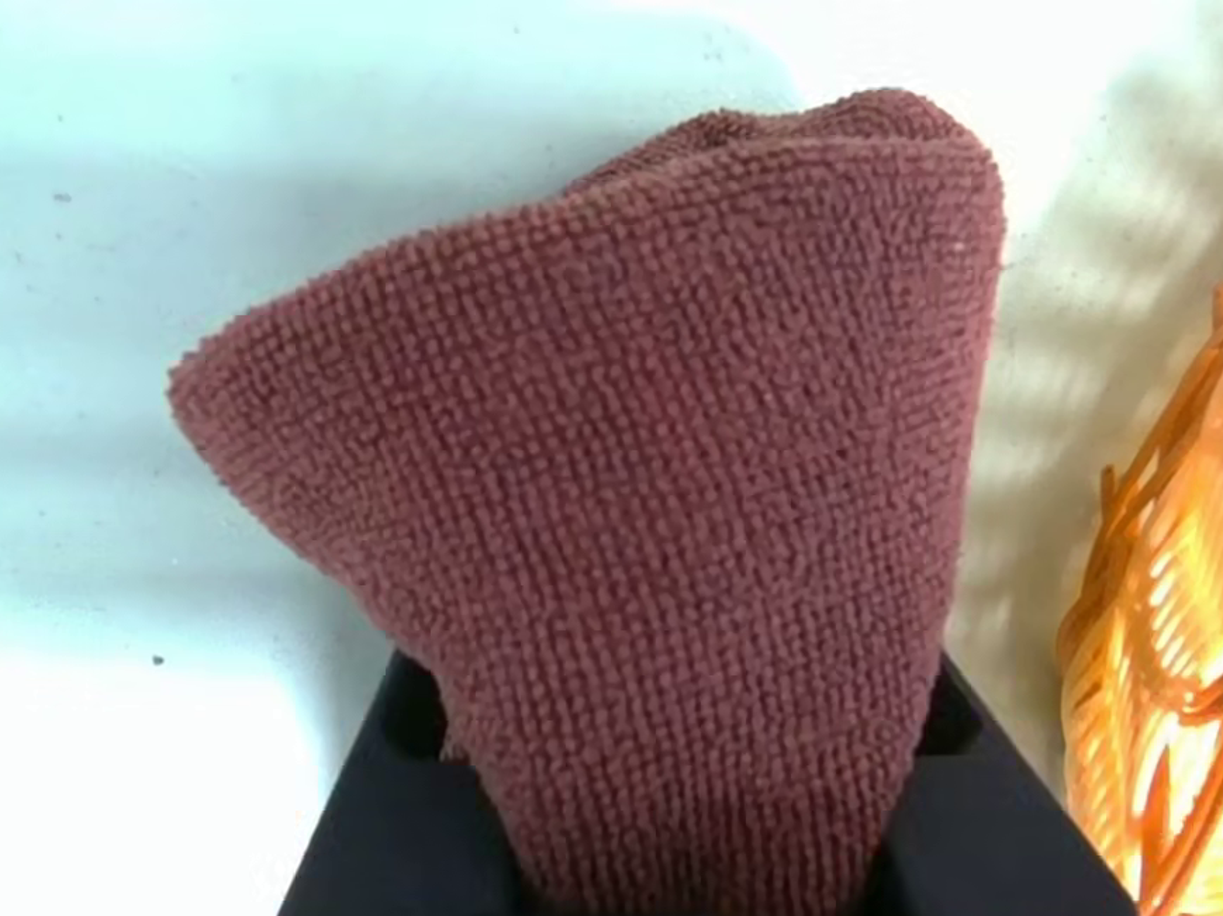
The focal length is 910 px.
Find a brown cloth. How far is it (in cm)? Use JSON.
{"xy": [594, 424], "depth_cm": 6.8}
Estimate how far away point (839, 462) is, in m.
0.071
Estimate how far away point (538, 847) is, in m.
0.075
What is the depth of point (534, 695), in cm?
7.2
